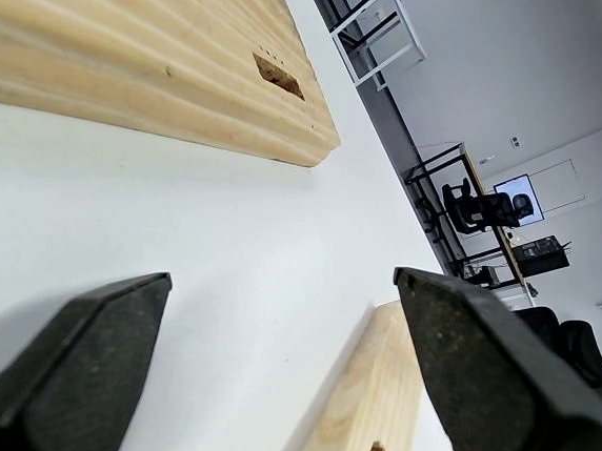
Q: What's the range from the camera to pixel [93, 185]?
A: Roughly 9.4 centimeters
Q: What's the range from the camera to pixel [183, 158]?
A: Roughly 12.6 centimeters
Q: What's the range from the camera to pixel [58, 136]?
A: Roughly 9.1 centimeters
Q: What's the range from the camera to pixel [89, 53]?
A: Roughly 8.0 centimeters
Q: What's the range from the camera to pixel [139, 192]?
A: Roughly 10.5 centimeters
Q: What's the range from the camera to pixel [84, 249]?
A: Roughly 8.6 centimeters
